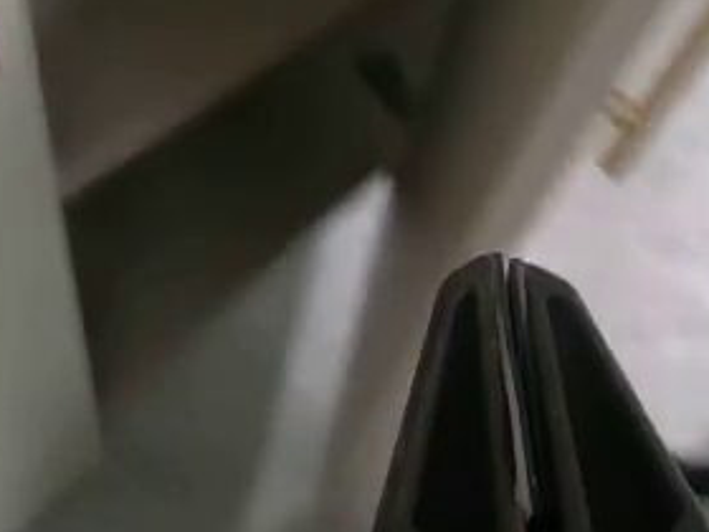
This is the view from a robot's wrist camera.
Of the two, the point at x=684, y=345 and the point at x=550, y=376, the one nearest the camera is the point at x=550, y=376.
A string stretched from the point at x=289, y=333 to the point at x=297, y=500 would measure 16 cm.
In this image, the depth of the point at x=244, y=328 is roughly 81 cm.
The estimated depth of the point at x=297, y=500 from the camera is 75 cm.
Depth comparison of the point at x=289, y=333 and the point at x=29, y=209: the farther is the point at x=289, y=333.
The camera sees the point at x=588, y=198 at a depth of 105 cm.
